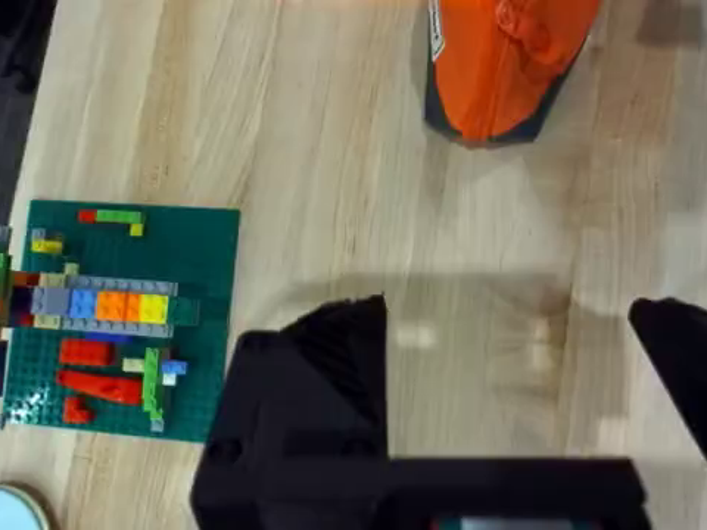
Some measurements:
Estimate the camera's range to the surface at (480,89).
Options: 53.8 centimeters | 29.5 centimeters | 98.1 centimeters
29.5 centimeters
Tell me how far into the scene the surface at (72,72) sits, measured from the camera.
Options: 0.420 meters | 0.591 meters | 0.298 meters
0.420 meters
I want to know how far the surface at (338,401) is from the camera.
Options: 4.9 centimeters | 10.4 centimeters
10.4 centimeters
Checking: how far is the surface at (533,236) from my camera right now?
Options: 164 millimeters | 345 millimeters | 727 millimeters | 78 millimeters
345 millimeters
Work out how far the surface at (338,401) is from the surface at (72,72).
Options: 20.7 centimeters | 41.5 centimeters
41.5 centimeters
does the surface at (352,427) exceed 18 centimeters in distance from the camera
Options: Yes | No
No
